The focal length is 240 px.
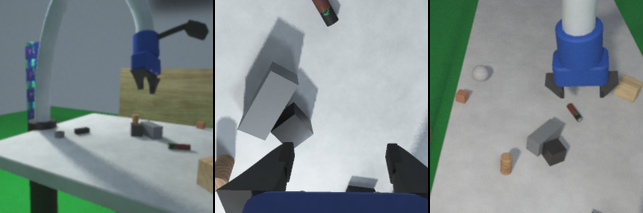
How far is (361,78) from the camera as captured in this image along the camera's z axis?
281mm

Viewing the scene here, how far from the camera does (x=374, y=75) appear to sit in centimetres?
28.2

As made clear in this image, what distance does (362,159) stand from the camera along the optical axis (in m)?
0.331

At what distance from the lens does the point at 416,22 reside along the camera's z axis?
26.1 centimetres

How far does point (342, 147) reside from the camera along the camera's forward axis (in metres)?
0.319

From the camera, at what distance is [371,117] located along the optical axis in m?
0.305

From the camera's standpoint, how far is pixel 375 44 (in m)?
0.266

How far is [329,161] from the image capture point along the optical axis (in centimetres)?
32.5

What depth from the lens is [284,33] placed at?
0.249m
